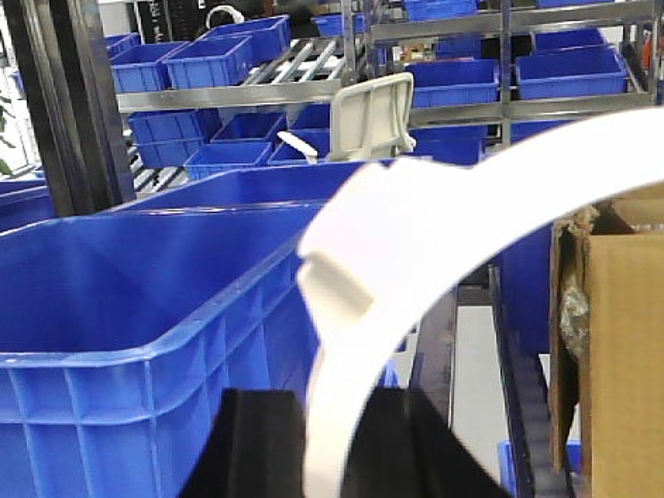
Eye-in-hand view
more distant of the matching white strap at (x=434, y=217) / the point at (x=109, y=457): the point at (x=109, y=457)
dist the point at (x=461, y=244) to the point at (x=429, y=189): 11 mm
the point at (x=401, y=249) depth value: 97 mm
depth to the point at (x=367, y=202): 103 mm
distance camera to the point at (x=429, y=189): 100 mm
spatial distance the matching white strap at (x=434, y=217) to the point at (x=109, y=457): 272 mm
the point at (x=461, y=244) depth: 94 mm
